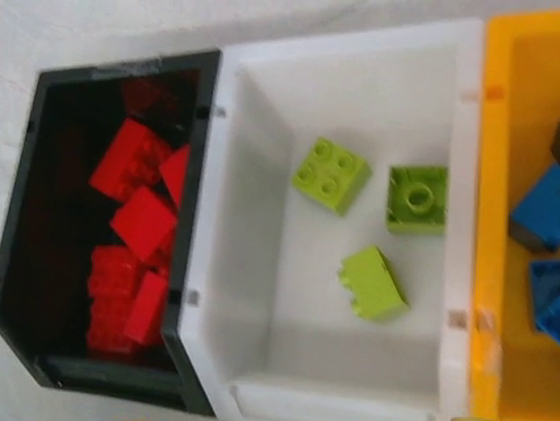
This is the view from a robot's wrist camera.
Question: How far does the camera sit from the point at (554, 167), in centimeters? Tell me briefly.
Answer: The estimated depth of the point at (554, 167) from the camera is 22.8 cm.

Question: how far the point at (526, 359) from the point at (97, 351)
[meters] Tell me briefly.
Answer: The straight-line distance between the point at (526, 359) and the point at (97, 351) is 0.232 m.

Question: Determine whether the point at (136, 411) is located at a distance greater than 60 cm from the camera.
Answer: No

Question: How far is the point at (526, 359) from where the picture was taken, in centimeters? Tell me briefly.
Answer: The point at (526, 359) appears at a camera distance of 23.5 cm.

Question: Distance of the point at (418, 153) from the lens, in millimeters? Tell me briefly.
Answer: The range from the camera to the point at (418, 153) is 287 mm.

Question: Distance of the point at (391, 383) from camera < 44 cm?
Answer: Yes

